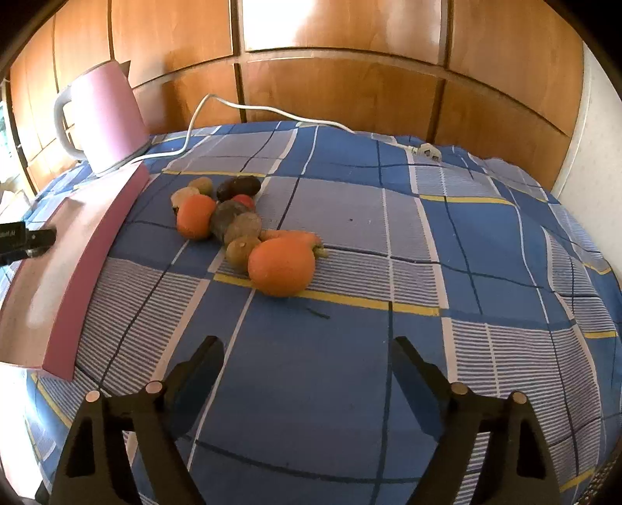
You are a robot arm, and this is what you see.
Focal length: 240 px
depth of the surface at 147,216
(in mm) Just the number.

215

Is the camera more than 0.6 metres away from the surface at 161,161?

No.

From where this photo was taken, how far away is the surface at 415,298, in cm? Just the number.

15.4

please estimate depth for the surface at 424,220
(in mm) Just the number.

212

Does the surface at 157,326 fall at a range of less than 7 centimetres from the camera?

No.

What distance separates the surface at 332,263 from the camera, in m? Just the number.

0.175

